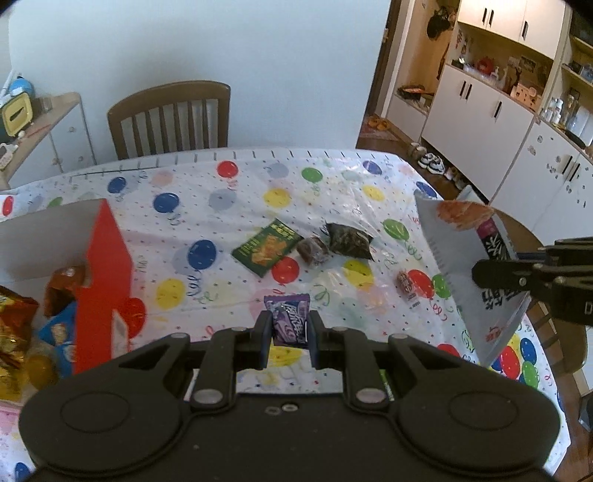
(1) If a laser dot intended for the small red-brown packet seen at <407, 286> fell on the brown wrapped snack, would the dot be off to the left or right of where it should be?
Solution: Left.
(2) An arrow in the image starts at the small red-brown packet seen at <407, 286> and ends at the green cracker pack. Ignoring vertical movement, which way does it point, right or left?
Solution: Left.
